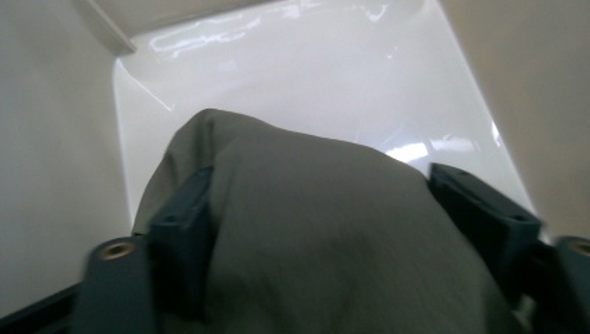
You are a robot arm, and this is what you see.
Operator: In the actual world, the spot at (361,138) is how far from the olive cloth at (327,235)? Roughly is fine.
Robot: 73 millimeters.
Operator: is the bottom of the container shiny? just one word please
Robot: yes
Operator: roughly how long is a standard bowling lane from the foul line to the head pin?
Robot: it's about 18.3 metres, or 60 feet.
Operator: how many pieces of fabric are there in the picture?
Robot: there's one piece of fabric.
Operator: Looking at this photo, what's the depth of the olive cloth at (327,235)? Roughly is fine.
Robot: 83 millimeters.
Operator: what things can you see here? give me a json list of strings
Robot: ["olive-green cloth", "white tub", "black gripper fingers"]
